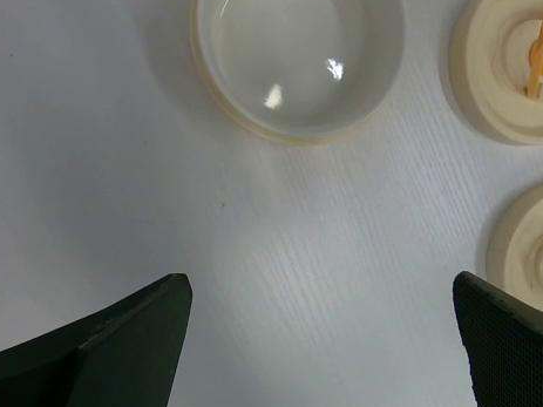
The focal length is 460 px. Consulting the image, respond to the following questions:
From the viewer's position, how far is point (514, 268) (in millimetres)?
307

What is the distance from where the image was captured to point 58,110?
27.5 cm

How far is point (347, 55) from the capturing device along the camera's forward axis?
280 millimetres

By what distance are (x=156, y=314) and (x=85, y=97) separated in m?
0.19

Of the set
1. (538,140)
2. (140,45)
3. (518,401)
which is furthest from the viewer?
(538,140)

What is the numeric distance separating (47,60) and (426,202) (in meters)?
0.25

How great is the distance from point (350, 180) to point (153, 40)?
0.14 metres

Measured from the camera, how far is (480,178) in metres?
0.31

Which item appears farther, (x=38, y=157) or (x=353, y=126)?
(x=38, y=157)

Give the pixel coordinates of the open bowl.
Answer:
(299, 38)

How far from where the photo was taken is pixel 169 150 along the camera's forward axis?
0.934ft

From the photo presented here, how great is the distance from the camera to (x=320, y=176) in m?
0.30

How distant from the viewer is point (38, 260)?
0.932ft

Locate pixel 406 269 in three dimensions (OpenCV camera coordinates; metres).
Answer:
(0.095, 0.046, 0.312)

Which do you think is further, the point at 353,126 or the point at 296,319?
the point at 296,319

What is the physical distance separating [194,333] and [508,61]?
27.1cm

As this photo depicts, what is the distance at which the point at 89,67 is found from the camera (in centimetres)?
27.4

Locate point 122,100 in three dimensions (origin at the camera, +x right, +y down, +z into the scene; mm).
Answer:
(-86, -60, 278)
